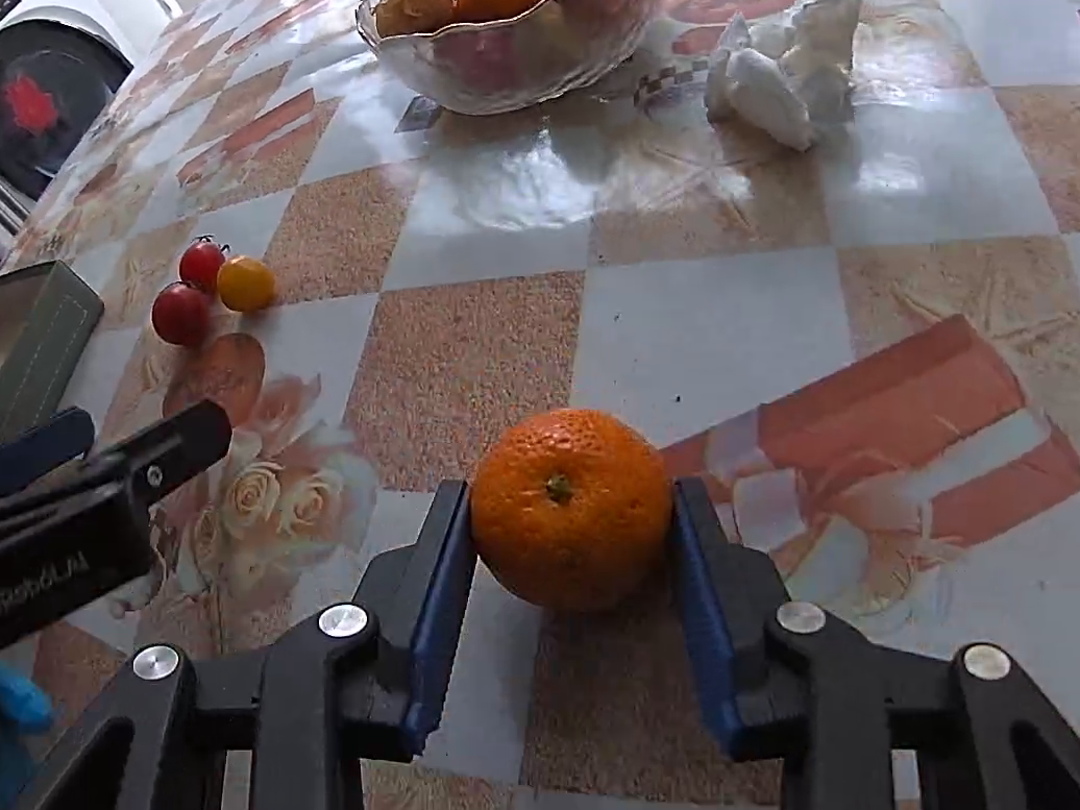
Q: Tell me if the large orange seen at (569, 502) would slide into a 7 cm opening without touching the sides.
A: Yes.
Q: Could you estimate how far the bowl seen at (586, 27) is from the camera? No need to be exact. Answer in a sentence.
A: The distance between the lens and the bowl seen at (586, 27) is 18 cm.
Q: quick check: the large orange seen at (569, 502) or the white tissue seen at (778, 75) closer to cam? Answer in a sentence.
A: Between the large orange seen at (569, 502) and the white tissue seen at (778, 75), the lens is nearest to the large orange.
